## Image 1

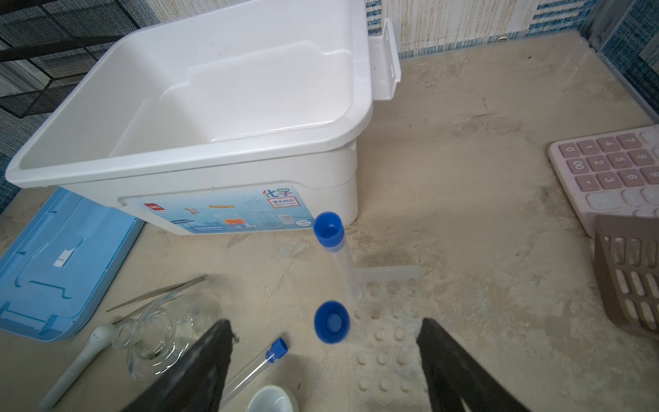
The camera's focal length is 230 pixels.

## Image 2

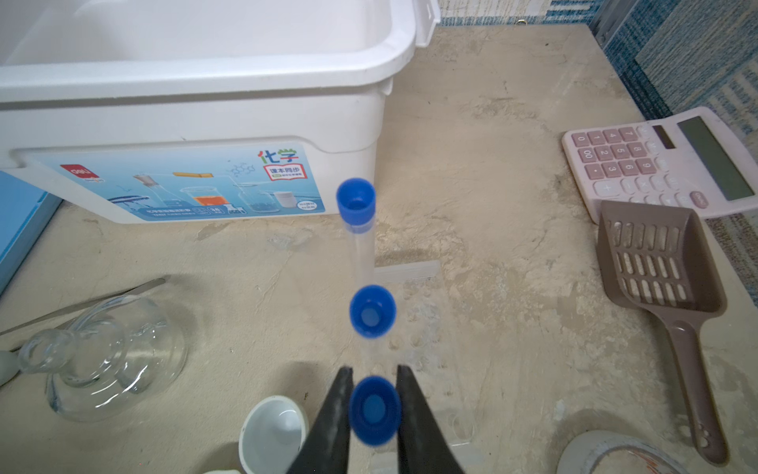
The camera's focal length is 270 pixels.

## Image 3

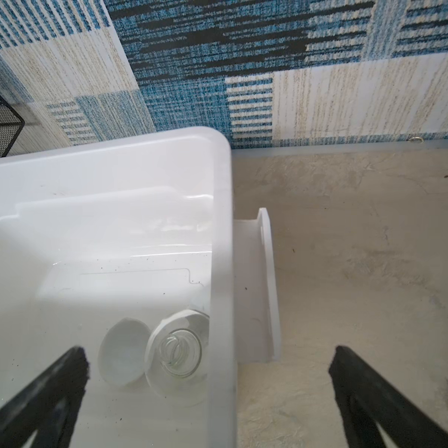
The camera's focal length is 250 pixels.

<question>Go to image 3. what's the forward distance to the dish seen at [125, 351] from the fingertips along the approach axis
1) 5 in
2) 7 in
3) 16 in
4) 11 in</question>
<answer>1</answer>
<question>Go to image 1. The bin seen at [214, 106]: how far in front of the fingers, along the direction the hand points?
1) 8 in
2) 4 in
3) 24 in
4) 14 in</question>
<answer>4</answer>
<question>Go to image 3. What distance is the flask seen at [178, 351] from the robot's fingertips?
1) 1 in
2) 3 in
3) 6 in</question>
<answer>3</answer>
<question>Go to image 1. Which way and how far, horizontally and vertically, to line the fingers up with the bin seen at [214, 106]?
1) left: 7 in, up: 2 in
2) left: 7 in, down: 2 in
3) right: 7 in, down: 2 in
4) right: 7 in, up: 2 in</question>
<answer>1</answer>
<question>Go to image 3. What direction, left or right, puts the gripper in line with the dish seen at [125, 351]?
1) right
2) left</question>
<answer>2</answer>
